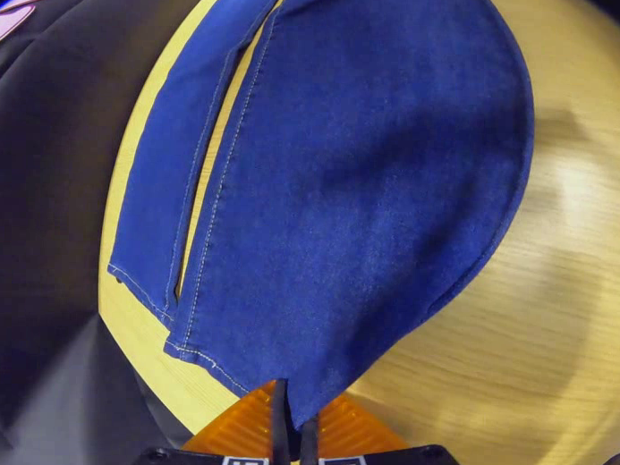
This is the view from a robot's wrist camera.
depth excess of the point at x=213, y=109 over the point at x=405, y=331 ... 115 mm
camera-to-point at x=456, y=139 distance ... 103 mm
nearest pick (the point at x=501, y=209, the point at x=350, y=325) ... the point at x=501, y=209
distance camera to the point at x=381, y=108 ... 125 mm
